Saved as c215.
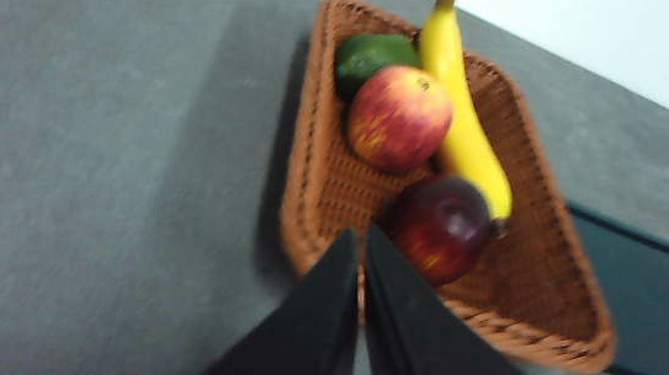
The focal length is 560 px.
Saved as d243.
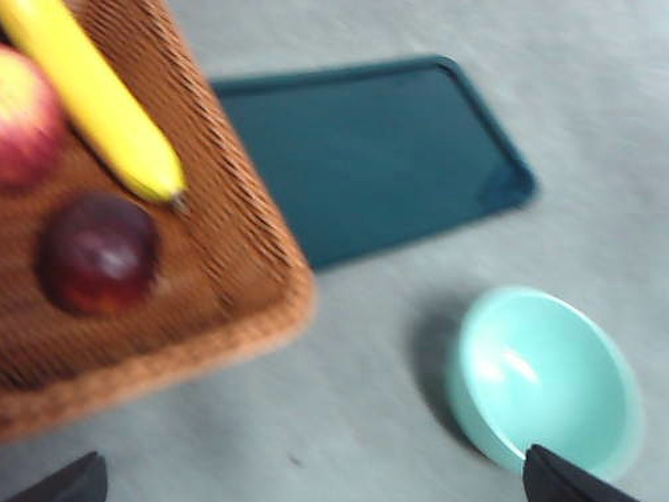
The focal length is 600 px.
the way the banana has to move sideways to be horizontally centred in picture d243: right.
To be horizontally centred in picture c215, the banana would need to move left.
